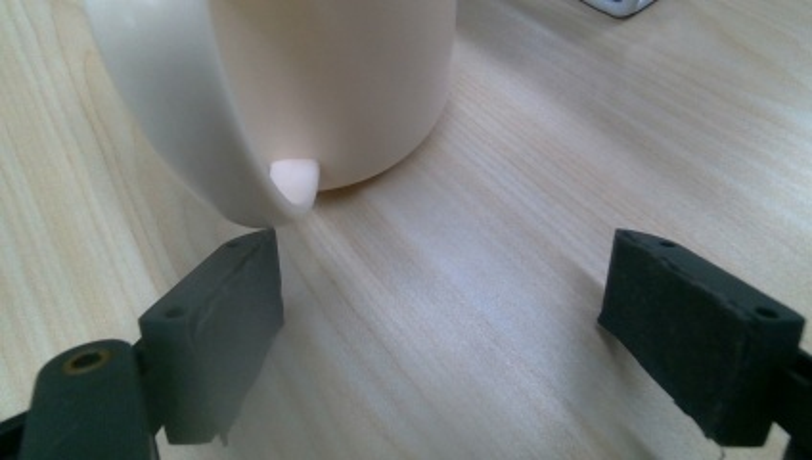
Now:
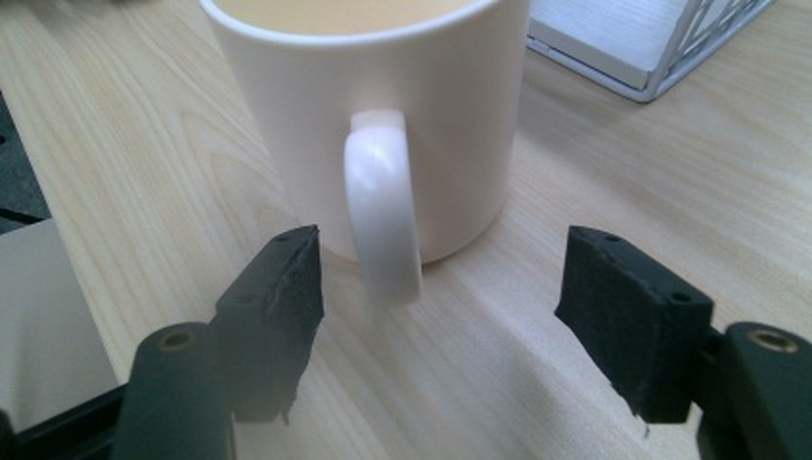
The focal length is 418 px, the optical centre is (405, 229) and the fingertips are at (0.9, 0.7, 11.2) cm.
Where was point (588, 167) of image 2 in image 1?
[550, 87]
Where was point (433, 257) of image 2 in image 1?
[345, 182]
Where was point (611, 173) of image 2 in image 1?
[577, 94]
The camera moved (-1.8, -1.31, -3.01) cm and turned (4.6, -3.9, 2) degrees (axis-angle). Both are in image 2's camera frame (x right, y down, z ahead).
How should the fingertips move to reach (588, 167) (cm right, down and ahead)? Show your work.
Same point in image 1: (550, 87)
Lens distortion: small
Corrected for the turn = (550, 87) rotated by (-4.6, 3.9, -2) degrees = (574, 115)
Shift in y = 115 - 167 = -52 px
Pixels from centre = 115 - 229 = -114 px
Depth = (focal length · move down - pixels from centre · move ahead) / shift = (418 · (-1.31) - (-114) · (-3.01)) / (-52) = (-547.58 - 343.14) / (-52) = -890.72 / (-52) = 17.1 cm
Right of the camera = (x - centre x) · depth / focal length = (588 - 405) · 17.1 / 418 = 7.5 cm
Down from the camera = (y - centre y) · depth / focal length = (167 - 229) · 17.1 / 418 = -2.5 cm
From the fingertips = (right, down, depth) - fingertips = (7.5, -2.5, 17.1) - (0.9, 0.7, 11.2) = (6.6, -3.2, 5.9) cm
Between the fingers? no
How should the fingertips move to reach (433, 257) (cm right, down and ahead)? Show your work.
Same point in image 1: (345, 182)
Lens distortion: small
Corrected for the turn = (345, 182) rotated by (-4.6, 3.9, -2) degrees = (373, 218)
Shift in x = 373 - 433 = -60 px
Pixels from centre = 373 - 405 = -32 px
Depth = (focal length · move right - pixels from centre · move ahead) / shift = (418 · (-1.8) - (-32) · (-3.01)) / (-60) = (-752.4 - 96.32) / (-60) = -848.72 / (-60) = 14.1 cm
Right of the camera = (x - centre x) · depth / focal length = (433 - 405) · 14.1 / 418 = 0.9 cm
Down from the camera = (y - centre y) · depth / focal length = (257 - 229) · 14.1 / 418 = 0.9 cm
From the fingertips = (right, down, depth) - fingertips = (0.9, 0.9, 14.1) - (0.9, 0.7, 11.2) = (0.0, 0.2, 2.9) cm
Between the fingers? no
